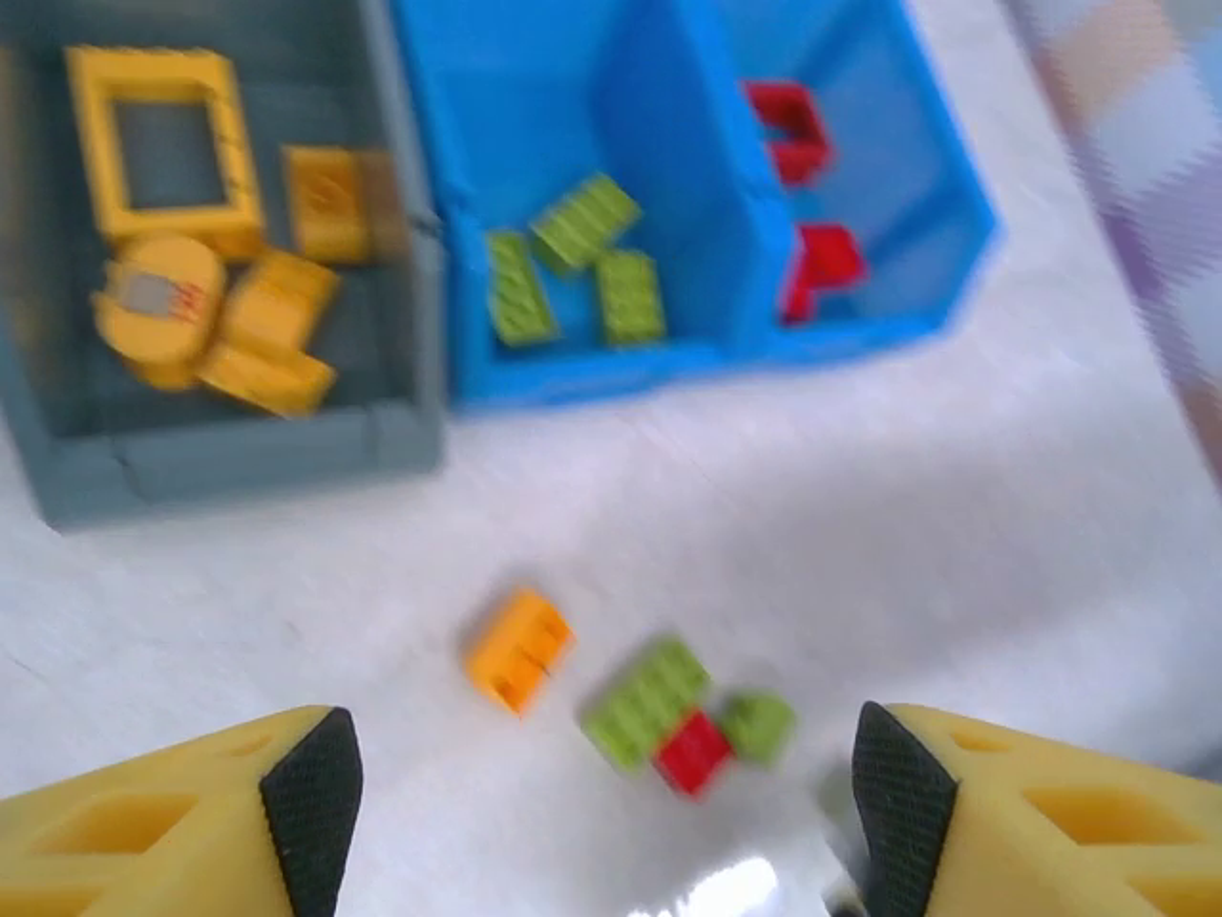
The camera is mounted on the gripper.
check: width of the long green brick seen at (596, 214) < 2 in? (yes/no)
yes
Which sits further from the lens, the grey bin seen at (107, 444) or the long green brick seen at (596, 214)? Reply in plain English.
The long green brick is farther.
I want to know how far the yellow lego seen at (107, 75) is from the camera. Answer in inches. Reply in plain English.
Depth: 13.5 in.
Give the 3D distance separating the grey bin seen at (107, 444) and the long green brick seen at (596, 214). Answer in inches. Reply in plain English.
It's about 10.7 in.
